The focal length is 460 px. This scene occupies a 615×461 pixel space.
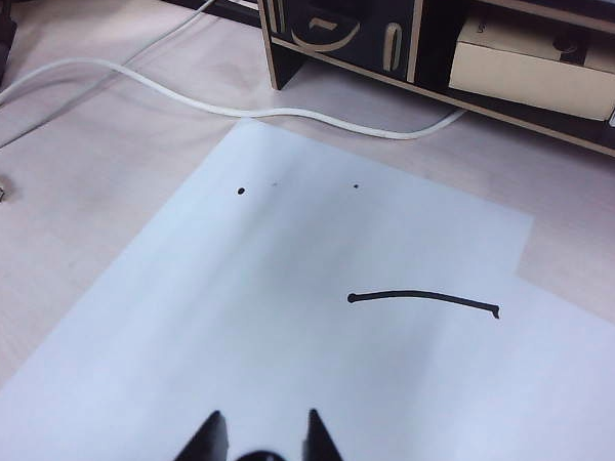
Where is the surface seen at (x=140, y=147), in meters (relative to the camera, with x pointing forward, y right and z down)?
(0.337, -0.119, -0.060)

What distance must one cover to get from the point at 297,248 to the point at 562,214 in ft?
0.520

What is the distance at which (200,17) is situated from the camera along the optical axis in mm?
424

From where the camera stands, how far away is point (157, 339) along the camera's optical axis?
253mm

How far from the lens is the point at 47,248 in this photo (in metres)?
0.292

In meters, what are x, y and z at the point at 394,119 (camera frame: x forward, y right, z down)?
(0.333, 0.062, -0.079)

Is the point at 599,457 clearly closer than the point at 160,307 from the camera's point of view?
Yes

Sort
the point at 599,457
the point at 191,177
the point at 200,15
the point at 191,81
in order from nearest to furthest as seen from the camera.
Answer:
1. the point at 599,457
2. the point at 191,177
3. the point at 191,81
4. the point at 200,15

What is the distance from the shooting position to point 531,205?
282 millimetres

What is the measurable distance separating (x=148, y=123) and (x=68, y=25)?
17.0 centimetres

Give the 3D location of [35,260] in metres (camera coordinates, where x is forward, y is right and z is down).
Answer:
(0.288, -0.166, 0.019)

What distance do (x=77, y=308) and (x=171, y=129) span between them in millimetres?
145

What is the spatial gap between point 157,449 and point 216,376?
0.042 metres

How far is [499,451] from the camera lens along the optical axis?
0.686 ft

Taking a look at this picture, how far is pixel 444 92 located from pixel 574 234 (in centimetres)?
11.2

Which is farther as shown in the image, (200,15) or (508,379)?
(200,15)

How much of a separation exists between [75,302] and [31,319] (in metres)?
0.025

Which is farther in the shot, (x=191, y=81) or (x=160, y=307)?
(x=191, y=81)

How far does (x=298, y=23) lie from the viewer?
28.4 cm

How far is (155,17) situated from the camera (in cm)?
42.9

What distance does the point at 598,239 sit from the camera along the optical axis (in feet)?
0.872

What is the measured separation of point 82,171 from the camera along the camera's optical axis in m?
0.328

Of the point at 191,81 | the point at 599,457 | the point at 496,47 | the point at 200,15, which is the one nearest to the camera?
the point at 599,457
